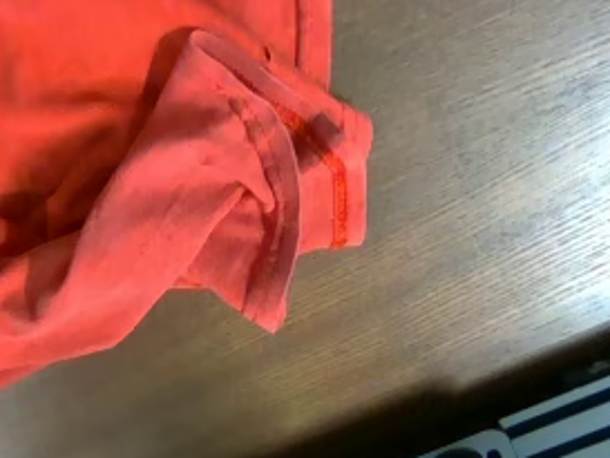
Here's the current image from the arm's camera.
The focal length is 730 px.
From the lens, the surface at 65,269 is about 30.7 centimetres away.
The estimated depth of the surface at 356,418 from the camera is 37.5 centimetres.
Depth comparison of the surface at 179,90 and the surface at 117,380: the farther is the surface at 117,380.
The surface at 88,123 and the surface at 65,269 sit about 6.5 centimetres from each other.
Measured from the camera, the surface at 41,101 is 30.7 centimetres away.
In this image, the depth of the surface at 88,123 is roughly 31.3 centimetres.
